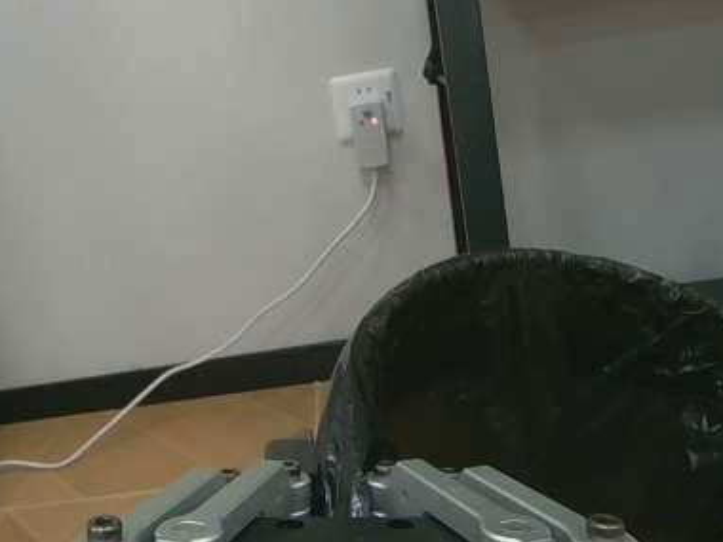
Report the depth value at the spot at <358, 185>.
41.3 inches
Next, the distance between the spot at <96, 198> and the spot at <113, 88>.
6.3 inches
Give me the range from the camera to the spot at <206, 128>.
39.9 inches
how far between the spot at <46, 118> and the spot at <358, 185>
17.4 inches
